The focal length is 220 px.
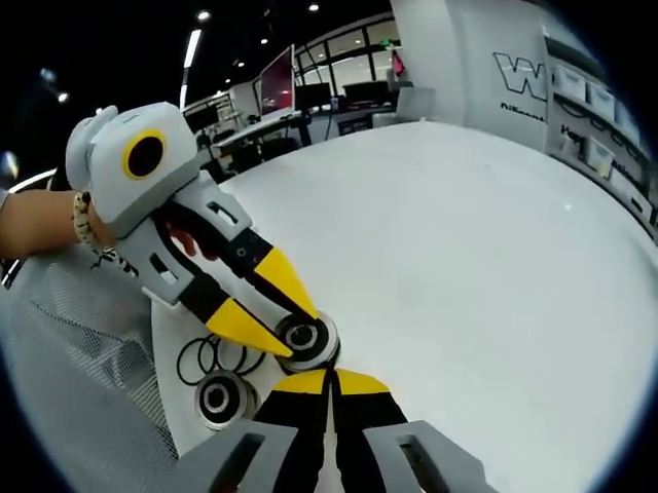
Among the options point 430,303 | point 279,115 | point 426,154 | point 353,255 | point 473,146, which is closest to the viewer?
point 430,303

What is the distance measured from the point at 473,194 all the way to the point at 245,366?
1.099 ft

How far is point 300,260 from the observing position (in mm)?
205

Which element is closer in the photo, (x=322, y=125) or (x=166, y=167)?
(x=166, y=167)

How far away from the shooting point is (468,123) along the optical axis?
1.386 metres

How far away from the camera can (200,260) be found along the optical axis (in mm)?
241

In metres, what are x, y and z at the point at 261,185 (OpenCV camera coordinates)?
(-0.138, -0.152, 0.397)

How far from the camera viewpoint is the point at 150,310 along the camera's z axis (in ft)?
0.680

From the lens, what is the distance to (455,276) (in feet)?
0.518

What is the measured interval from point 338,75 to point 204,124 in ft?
8.044

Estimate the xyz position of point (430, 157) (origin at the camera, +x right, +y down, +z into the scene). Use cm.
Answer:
(20.7, -21.9, 38.5)

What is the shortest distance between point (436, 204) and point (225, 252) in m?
0.239

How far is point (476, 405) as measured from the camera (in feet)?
0.278

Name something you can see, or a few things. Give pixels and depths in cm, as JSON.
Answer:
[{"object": "small metal wheel", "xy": [305, 337], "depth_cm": 12.2}]

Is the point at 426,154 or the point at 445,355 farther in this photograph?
the point at 426,154

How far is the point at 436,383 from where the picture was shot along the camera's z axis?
10.3 centimetres

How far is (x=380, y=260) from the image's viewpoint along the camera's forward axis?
18.7cm

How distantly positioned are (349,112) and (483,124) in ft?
4.145
